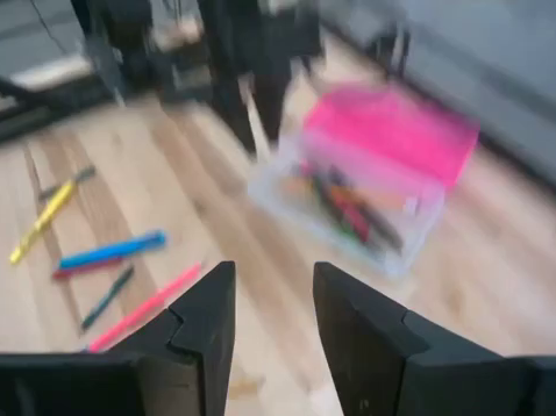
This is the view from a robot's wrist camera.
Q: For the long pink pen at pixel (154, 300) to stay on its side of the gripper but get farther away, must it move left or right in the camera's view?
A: left
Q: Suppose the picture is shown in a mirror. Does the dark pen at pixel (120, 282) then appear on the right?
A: yes
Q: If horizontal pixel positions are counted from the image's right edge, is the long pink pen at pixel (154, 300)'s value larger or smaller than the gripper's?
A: larger
